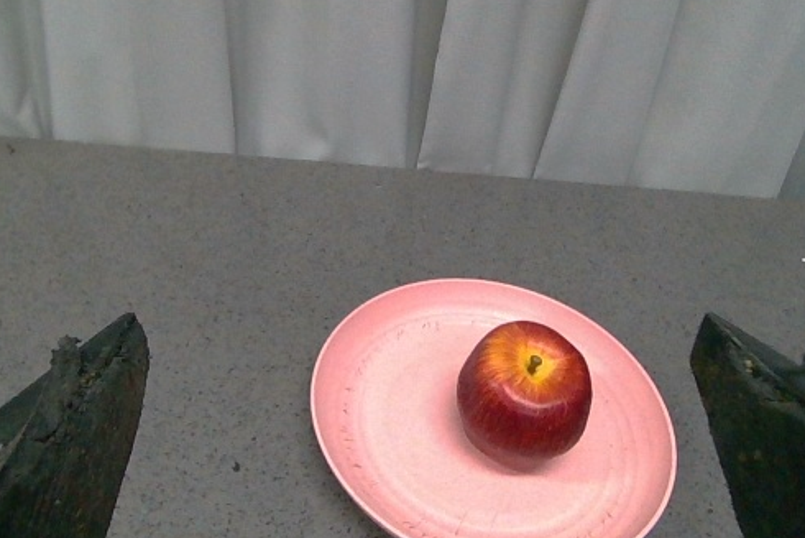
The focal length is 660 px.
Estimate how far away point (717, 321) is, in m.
0.097
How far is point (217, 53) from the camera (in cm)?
67.2
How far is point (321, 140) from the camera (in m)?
0.721
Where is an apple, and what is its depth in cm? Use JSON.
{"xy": [523, 390], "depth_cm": 36.7}
